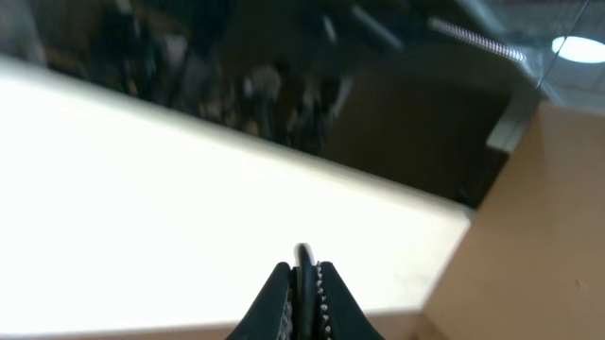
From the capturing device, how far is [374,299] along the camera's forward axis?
887 millimetres

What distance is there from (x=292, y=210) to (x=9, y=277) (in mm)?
426

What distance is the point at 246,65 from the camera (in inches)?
21.26

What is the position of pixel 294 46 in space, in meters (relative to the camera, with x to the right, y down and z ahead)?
(-0.020, -0.230, 0.568)

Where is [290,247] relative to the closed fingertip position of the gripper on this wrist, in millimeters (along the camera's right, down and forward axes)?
(-29, 127, 545)

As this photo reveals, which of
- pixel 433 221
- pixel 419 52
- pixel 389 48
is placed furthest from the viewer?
pixel 433 221

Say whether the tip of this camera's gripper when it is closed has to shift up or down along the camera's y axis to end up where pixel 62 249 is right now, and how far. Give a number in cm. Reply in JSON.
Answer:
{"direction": "down", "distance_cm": 7.9}

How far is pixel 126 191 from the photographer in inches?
17.27

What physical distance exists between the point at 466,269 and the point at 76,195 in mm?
1038

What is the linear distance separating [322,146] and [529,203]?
0.66 metres

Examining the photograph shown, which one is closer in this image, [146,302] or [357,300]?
[146,302]

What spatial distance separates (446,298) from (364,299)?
1.091 feet

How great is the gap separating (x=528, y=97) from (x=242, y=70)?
3.015 ft

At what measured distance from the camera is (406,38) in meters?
0.68

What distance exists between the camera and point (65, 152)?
0.39m

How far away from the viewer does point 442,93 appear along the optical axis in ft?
2.63

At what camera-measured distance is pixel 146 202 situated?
1.508ft

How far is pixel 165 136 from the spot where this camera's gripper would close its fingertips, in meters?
0.40

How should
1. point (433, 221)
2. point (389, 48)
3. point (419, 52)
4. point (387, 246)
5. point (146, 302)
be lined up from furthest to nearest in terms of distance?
point (433, 221) → point (387, 246) → point (419, 52) → point (389, 48) → point (146, 302)

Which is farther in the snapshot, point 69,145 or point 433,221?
point 433,221

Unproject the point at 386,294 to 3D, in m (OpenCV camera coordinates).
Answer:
(0.240, 0.366, 0.907)

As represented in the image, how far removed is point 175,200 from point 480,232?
3.002 ft

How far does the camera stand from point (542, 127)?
0.90m

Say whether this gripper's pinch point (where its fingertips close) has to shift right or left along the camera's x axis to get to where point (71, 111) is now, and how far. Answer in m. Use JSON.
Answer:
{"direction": "left", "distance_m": 0.287}

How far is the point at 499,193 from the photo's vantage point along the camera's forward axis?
95.3 cm

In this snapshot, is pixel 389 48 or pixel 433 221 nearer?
pixel 389 48

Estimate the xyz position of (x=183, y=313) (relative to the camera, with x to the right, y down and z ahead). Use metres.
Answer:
(-0.229, 0.269, 0.576)
